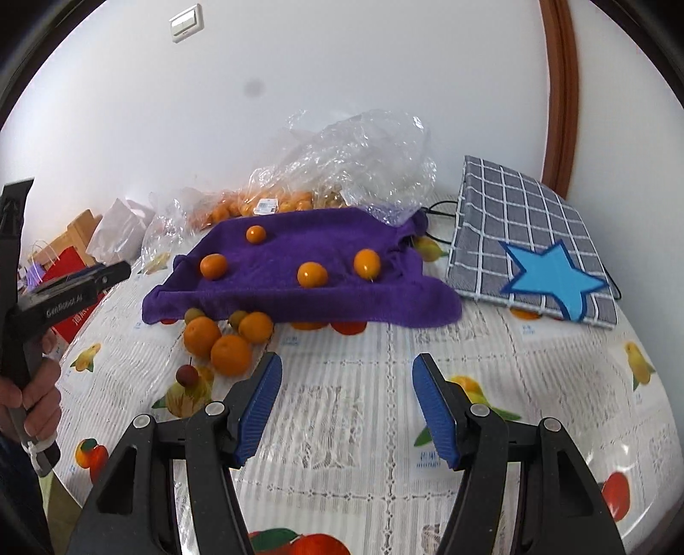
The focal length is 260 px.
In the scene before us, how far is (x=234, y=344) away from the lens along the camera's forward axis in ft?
0.739

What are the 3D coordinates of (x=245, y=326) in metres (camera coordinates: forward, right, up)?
(0.245, -0.100, -0.035)

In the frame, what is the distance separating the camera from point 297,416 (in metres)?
0.195

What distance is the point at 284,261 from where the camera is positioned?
14.43 inches

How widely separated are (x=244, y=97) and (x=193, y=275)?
40.6cm

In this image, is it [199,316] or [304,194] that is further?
[304,194]

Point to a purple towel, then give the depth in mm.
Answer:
(299, 252), 380 mm

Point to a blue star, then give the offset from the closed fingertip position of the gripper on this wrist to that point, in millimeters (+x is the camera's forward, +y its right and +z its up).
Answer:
[555,279], offset (118, 254, 50)

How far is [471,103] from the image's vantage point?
0.400 meters

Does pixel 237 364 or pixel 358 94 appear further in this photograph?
pixel 358 94

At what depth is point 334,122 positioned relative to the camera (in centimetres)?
46.8

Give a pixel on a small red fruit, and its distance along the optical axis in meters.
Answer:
[187,375], 0.213 meters

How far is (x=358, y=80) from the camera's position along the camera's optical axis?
401 millimetres

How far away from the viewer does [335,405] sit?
20.1 cm

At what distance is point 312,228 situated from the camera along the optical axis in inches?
16.81

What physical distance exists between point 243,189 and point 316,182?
17.8 centimetres

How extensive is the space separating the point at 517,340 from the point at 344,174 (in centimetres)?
37.5

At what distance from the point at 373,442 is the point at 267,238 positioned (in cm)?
36.0

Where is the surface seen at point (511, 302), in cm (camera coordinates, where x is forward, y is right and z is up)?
(24.3, 17.7, -1.3)

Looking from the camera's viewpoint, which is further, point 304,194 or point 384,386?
point 304,194
